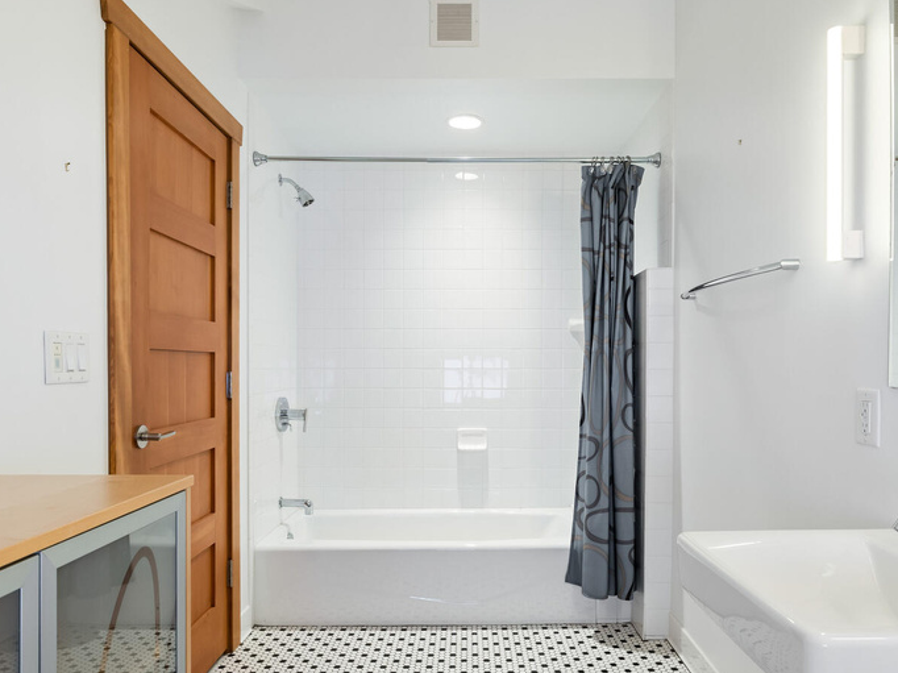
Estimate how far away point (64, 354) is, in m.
1.484
